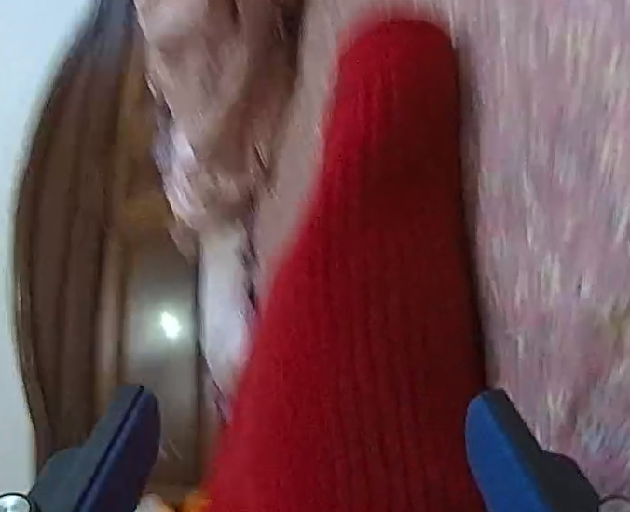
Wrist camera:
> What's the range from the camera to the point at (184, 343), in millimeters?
1373 millimeters
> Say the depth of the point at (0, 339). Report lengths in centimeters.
142.1 centimeters
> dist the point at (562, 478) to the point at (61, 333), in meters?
1.507 meters
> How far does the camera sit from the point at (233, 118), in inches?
24.4 inches
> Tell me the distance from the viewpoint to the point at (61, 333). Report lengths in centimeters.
139.9 centimeters
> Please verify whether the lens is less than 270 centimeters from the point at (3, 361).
Yes
